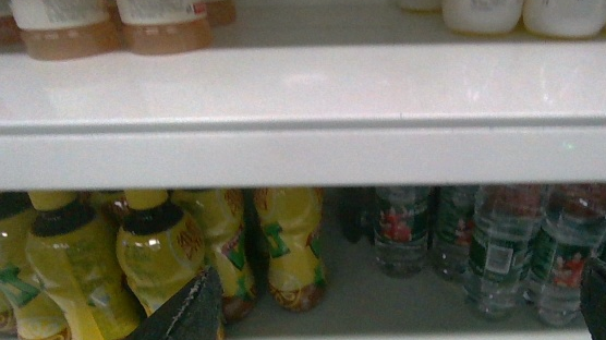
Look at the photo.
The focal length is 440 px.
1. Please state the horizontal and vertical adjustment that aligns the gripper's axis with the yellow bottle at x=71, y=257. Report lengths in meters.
Go 0.233 m left and 0.150 m down.
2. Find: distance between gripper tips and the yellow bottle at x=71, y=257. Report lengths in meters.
0.339 m, roughly.
